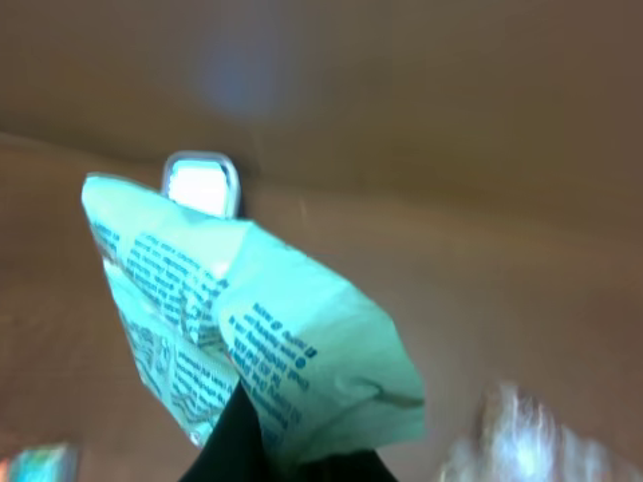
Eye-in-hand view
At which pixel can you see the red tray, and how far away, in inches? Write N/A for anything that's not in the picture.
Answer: N/A
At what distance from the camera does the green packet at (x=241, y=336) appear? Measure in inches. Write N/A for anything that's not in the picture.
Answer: roughly 3.1 inches
